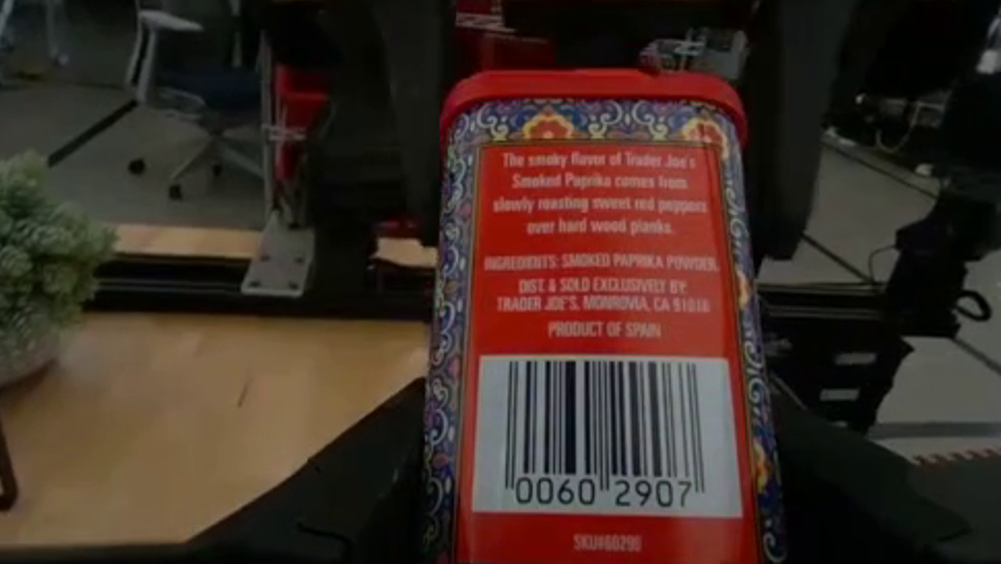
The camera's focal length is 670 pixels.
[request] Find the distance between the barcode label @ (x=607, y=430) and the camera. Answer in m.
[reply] 0.079 meters
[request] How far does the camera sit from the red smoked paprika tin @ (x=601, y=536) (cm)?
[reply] 7.5 centimeters
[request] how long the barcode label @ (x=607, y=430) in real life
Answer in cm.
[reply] 3.1 centimeters
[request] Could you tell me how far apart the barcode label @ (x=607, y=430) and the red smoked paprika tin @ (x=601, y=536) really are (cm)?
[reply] 1.2 centimeters
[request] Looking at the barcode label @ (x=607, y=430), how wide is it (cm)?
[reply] 1.8 centimeters
